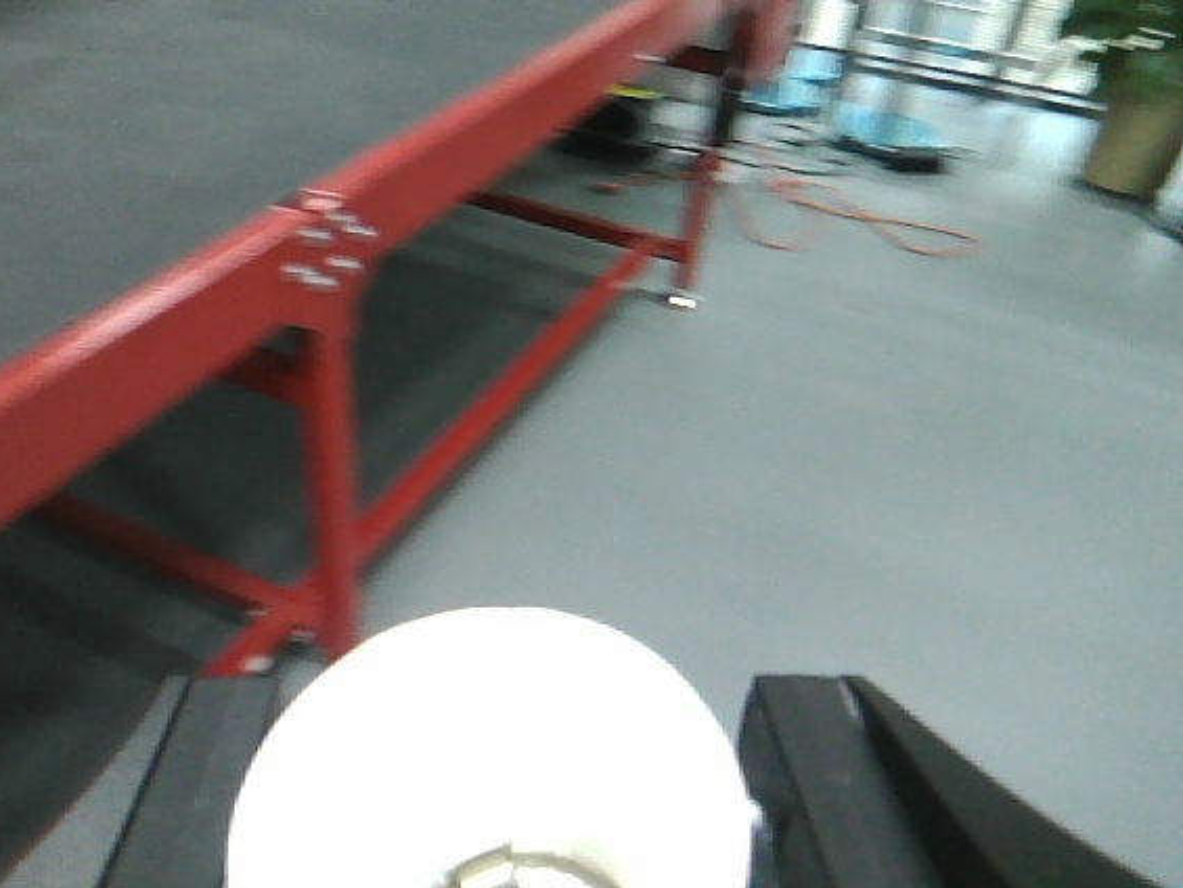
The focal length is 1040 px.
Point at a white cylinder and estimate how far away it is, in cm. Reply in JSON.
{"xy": [478, 731], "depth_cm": 13.5}
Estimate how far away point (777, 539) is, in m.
1.741
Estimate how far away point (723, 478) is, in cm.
185.2
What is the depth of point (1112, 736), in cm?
146.7
